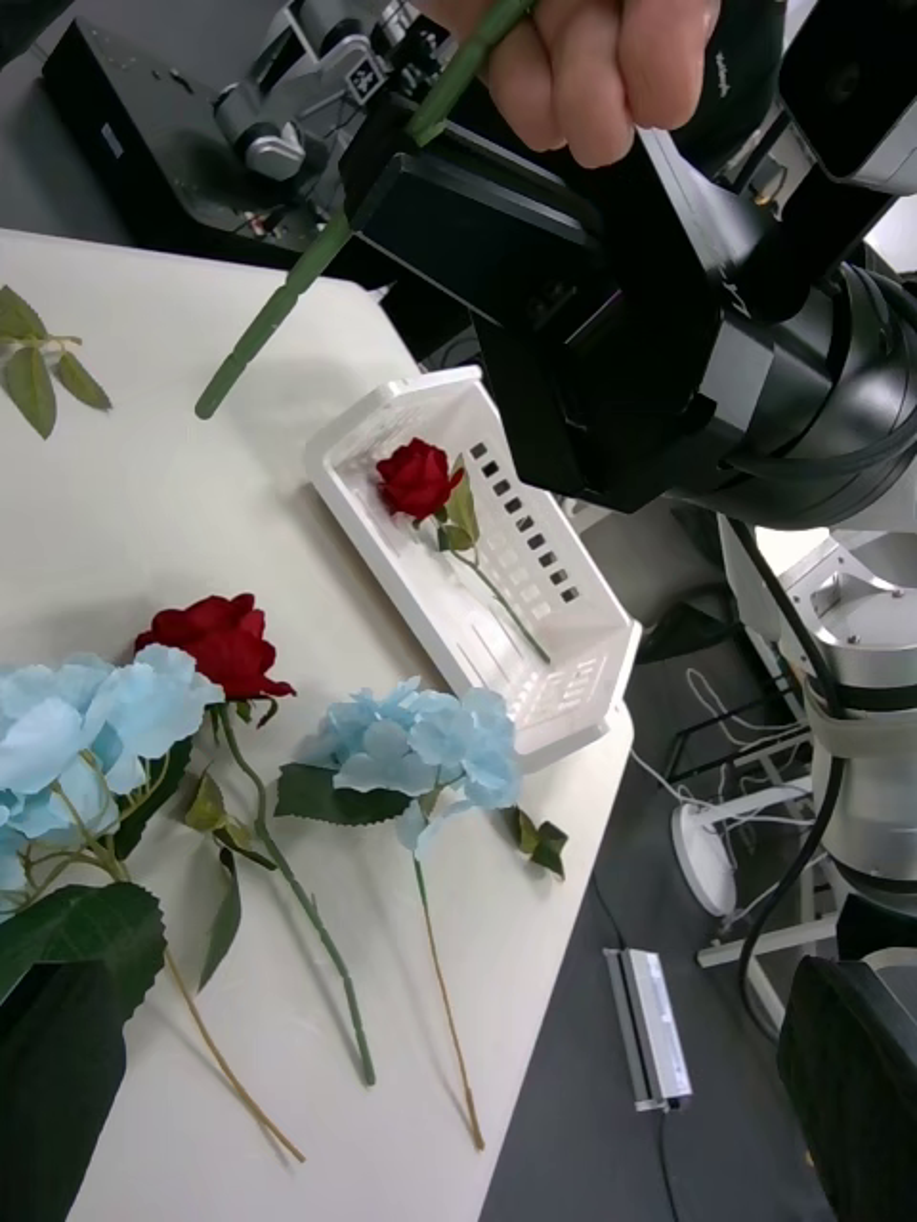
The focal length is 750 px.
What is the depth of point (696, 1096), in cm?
215.1
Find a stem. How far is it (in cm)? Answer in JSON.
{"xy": [262, 829], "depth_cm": 46.2}
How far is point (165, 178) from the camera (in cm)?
187.1
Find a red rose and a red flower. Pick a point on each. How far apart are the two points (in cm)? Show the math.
Red rose: pixel (419, 478), depth: about 73.7 cm
Red flower: pixel (228, 642), depth: about 43.6 cm
Difference across the image: about 17.8 cm
Depth difference = 73.7 - 43.6 = 30.1 cm
Straight-line distance = sqrt(difference across the image^2 + depth difference^2) = sqrt(17.8^2 + 30.1^2) = 35.0 cm
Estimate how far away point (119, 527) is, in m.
0.487
